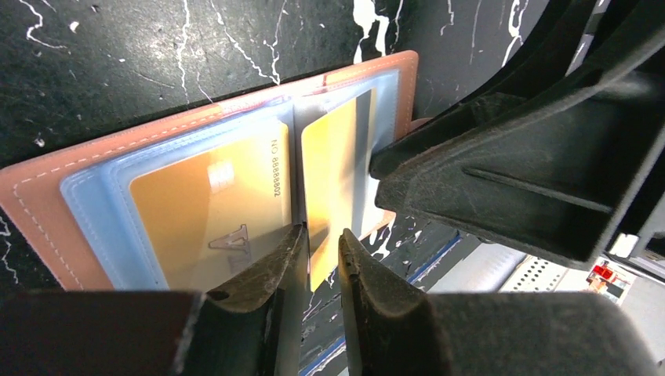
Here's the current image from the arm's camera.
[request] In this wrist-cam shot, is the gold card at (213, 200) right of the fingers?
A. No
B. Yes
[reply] A
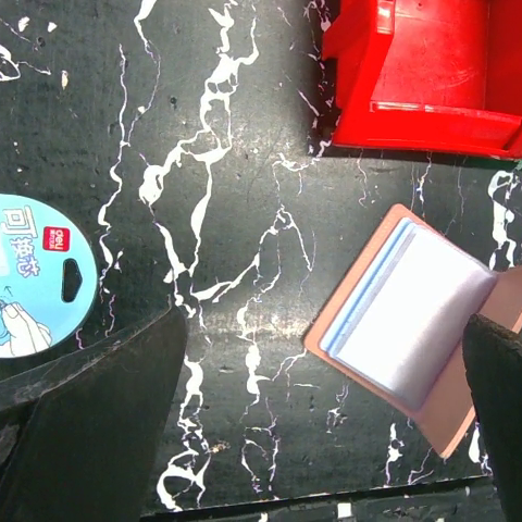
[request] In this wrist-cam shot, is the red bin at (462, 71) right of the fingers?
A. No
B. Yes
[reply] B
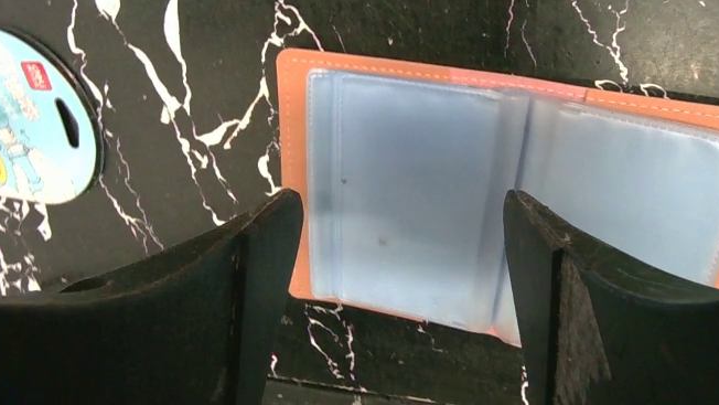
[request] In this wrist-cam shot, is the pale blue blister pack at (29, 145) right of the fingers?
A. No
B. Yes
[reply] A
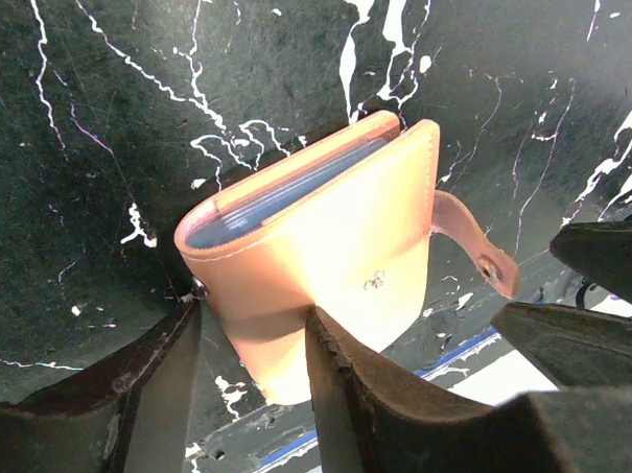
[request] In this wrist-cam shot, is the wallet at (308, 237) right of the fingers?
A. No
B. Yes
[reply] B
